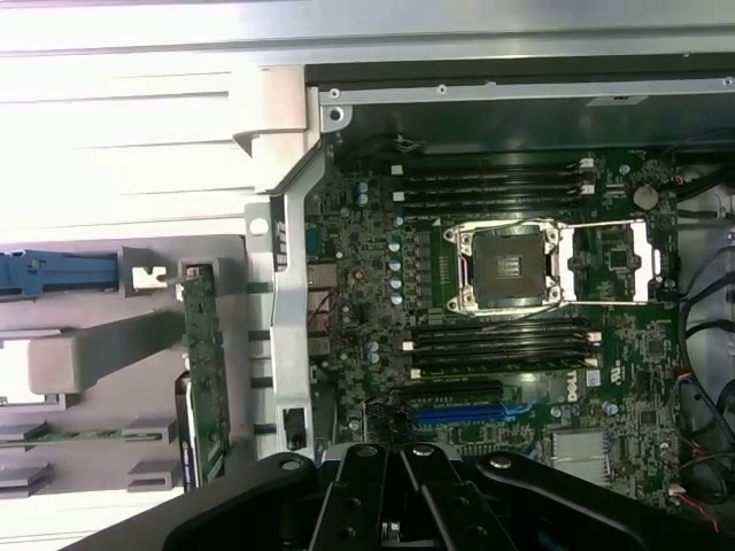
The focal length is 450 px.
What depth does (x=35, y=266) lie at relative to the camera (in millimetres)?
242

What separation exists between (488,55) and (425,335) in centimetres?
23.6

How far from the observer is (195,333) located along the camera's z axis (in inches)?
11.88

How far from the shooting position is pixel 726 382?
0.385m

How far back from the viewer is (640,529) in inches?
3.03

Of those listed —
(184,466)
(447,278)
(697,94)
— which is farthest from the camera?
(447,278)

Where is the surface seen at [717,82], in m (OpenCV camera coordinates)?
(0.166, -0.094, 0.212)

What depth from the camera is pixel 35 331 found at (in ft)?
1.158

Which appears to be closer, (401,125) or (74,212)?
(401,125)

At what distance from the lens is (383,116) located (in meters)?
0.230

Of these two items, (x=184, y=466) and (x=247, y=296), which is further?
(x=247, y=296)

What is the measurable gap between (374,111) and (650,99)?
147 millimetres

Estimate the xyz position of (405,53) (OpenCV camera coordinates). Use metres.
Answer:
(0.032, -0.187, 0.369)

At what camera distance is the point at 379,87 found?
20.7 cm

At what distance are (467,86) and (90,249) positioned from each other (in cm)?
31.8

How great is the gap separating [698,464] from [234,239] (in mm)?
424

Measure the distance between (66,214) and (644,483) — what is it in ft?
1.743

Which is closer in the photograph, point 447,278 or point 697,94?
point 697,94

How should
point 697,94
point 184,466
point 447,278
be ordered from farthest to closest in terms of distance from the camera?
point 447,278 > point 184,466 > point 697,94

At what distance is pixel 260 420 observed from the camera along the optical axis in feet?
1.246

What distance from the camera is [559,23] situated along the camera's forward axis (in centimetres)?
37.1

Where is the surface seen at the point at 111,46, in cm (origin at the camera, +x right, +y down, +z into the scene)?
(-20.8, -19.1, 36.5)

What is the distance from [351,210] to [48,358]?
220 mm
